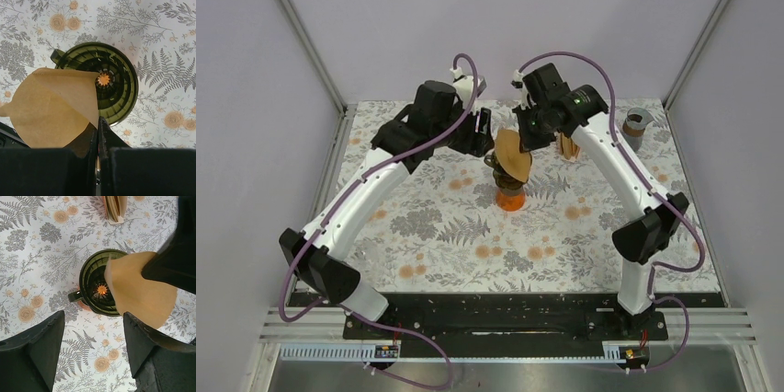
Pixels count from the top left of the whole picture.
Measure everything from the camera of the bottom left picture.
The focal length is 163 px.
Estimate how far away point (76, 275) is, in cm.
45.1
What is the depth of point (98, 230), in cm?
48.0
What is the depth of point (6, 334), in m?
0.401
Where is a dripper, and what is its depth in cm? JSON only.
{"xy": [90, 281], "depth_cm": 28.1}
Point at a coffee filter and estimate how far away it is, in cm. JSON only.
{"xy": [140, 295], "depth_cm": 20.3}
